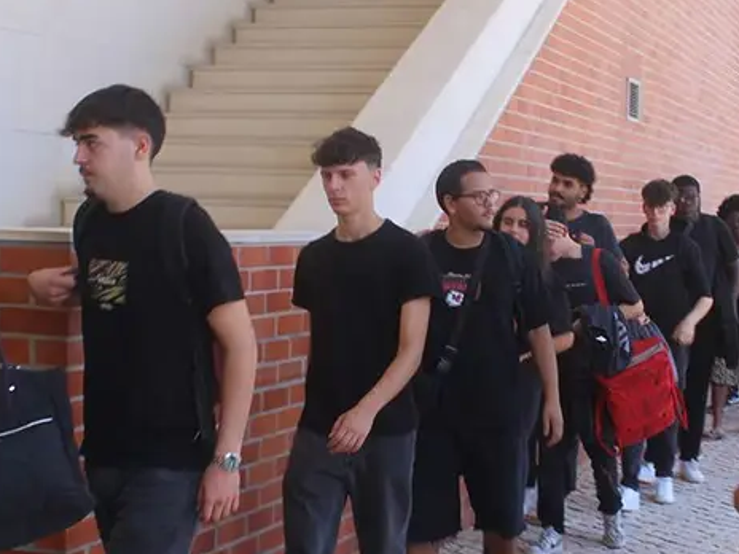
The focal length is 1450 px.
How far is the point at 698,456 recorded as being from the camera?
9756 mm

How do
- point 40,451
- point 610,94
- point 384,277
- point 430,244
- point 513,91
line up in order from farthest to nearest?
point 610,94
point 513,91
point 430,244
point 384,277
point 40,451

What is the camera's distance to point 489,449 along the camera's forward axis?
575 cm

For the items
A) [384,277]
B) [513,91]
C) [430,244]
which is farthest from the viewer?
[513,91]

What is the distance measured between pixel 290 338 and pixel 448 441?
0.75 metres

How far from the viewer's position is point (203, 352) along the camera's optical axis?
3925 millimetres

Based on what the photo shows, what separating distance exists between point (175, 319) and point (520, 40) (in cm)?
540

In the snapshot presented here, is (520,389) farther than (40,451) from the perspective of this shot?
Yes

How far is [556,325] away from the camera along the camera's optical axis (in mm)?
6167

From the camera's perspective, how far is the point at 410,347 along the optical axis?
469 centimetres

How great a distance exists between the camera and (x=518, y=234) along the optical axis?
616 centimetres

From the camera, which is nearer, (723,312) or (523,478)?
(523,478)

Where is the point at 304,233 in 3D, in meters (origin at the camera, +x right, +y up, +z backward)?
(-0.26, 0.18, -5.85)

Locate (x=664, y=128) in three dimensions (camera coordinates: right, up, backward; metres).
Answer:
(2.66, 1.34, -12.87)

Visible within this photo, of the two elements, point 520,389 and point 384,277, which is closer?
point 384,277

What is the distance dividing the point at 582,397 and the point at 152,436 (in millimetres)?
3920

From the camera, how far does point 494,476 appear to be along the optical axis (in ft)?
19.2

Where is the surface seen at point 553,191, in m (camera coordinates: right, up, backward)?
(0.93, 0.43, -7.26)

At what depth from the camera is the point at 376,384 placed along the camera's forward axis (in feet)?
15.5

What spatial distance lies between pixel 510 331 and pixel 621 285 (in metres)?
1.70

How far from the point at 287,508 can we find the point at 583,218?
2985 mm

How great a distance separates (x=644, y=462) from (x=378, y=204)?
3.51 metres

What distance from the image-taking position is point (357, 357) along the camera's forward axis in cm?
478
